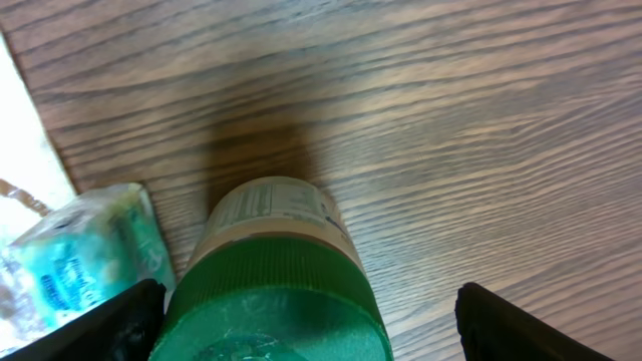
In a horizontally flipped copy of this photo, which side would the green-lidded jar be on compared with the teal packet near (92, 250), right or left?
left

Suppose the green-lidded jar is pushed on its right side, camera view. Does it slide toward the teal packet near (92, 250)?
yes

